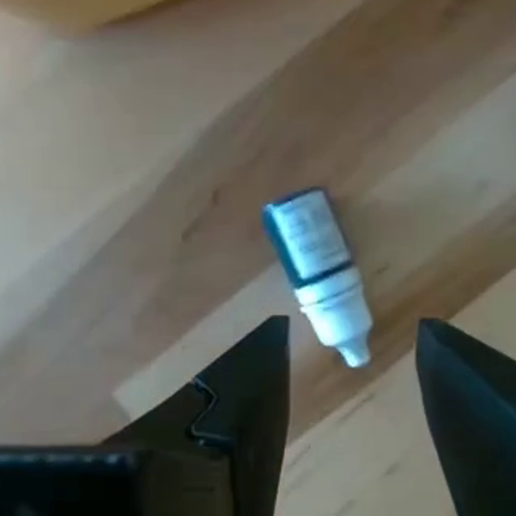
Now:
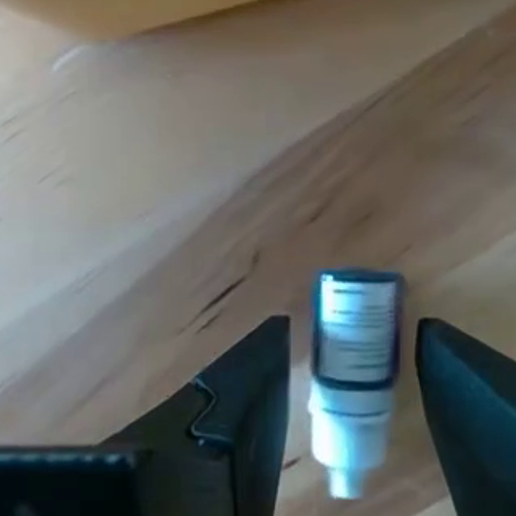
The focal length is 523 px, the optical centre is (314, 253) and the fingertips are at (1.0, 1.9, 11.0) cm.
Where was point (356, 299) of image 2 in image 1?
[301, 211]
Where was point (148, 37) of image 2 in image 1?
[111, 28]
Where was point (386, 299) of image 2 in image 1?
[322, 203]
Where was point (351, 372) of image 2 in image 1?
[319, 265]
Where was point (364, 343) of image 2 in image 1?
[319, 240]
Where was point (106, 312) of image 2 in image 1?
[101, 254]
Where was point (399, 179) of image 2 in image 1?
[322, 119]
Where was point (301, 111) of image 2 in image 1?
[238, 76]
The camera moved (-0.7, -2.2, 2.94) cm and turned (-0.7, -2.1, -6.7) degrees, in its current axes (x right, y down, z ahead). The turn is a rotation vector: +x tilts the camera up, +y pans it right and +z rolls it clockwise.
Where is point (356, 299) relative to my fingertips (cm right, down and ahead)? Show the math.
Same point in image 1: (301, 211)
Lens distortion: small
With the camera's turn undone = (301, 211) rotated by (0.7, 2.1, 6.7) degrees = (325, 204)
Disparity in y = 204 - 299 = -95 px
Pixels from centre = 204 - 253 = -49 px
Depth = (focal length · move down - pixels from centre · move ahead) / disparity = (523 · (-2.2) - (-49) · 2.94) / (-95) = (-1150.6 - (-144.06)) / (-95) = -1006.54 / (-95) = 10.6 cm
Right of the camera = (x - centre x) · depth / focal length = (356 - 314) · 10.6 / 523 = 0.9 cm
Down from the camera = (y - centre y) · depth / focal length = (299 - 253) · 10.6 / 523 = 0.9 cm
From the fingertips = (right, down, depth) - fingertips = (0.9, 0.9, 10.6) - (1.0, 1.9, 11.0) = (-0.1, -1.0, -0.4) cm
Between the fingers? maybe
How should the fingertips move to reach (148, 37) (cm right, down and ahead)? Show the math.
Same point in image 1: (111, 28)
Lens distortion: small
With the camera's turn undone = (111, 28) rotated by (0.7, 2.1, 6.7) degrees = (159, 2)
Disparity in y = 2 - 37 = -35 px
Pixels from centre = 2 - 253 = -251 px
Depth = (focal length · move down - pixels from centre · move ahead) / disparity = (523 · (-2.2) - (-251) · 2.94) / (-35) = (-1150.6 - (-737.94)) / (-35) = -412.66 / (-35) = 11.8 cm
Right of the camera = (x - centre x) · depth / focal length = (148 - 314) · 11.8 / 523 = -3.7 cm
Down from the camera = (y - centre y) · depth / focal length = (37 - 253) · 11.8 / 523 = -4.9 cm
From the fingertips = (right, down, depth) - fingertips = (-3.7, -4.9, 11.8) - (1.0, 1.9, 11.0) = (-4.7, -6.8, 0.8) cm
Between the fingers? no
